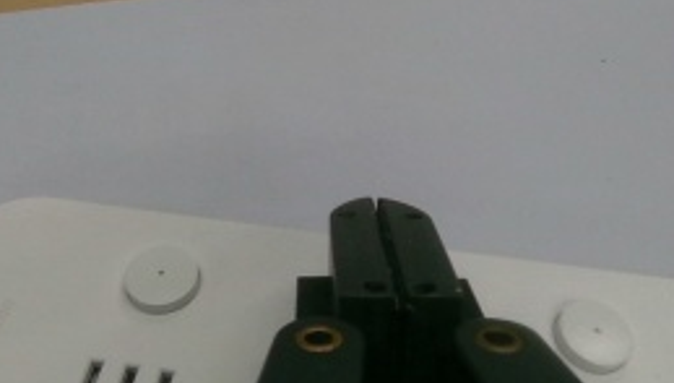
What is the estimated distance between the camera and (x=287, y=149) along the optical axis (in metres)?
0.18

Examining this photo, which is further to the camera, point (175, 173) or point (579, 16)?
point (579, 16)

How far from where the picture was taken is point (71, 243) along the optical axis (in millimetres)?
113

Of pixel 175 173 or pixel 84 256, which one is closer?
pixel 84 256

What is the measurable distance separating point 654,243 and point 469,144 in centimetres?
6.2

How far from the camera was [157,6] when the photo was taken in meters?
0.23

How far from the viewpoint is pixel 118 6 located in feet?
0.74

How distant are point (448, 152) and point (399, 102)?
2.8 cm

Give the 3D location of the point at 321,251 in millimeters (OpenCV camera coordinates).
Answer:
(-3, 12, 112)

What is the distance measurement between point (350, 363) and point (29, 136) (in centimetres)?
15.2

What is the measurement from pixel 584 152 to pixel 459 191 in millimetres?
49

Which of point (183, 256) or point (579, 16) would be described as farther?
point (579, 16)

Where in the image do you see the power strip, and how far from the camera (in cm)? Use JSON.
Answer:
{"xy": [24, 308], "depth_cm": 10.2}

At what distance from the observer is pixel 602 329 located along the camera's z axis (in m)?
0.11

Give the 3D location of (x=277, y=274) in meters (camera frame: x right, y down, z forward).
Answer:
(-0.012, 0.017, 0.112)

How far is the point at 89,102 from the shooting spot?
7.35 inches

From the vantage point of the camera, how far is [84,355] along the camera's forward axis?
0.10 m

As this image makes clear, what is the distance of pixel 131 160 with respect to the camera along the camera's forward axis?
171mm
